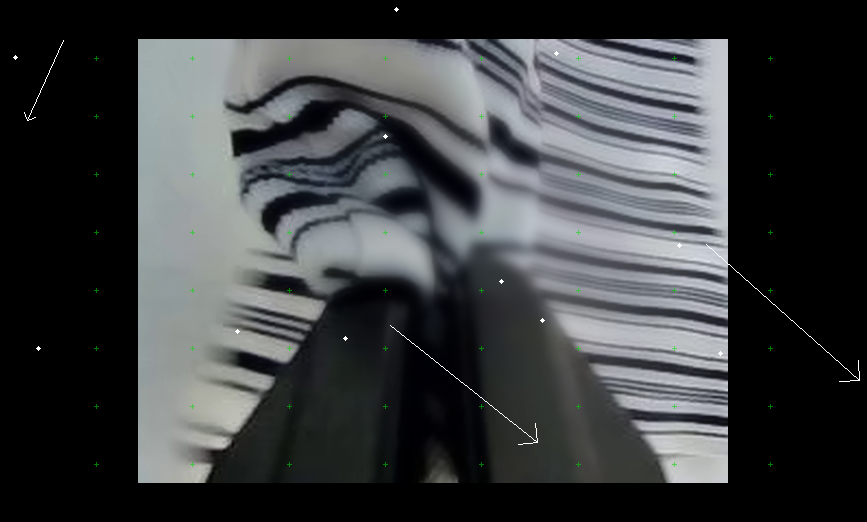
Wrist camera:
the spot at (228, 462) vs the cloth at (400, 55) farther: cloth at (400, 55)
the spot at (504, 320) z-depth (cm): 7.7
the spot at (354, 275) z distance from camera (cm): 8.7
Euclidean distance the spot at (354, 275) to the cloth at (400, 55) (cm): 3.2
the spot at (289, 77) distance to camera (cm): 9.4
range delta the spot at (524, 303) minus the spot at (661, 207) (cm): -18.6
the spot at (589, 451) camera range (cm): 6.5
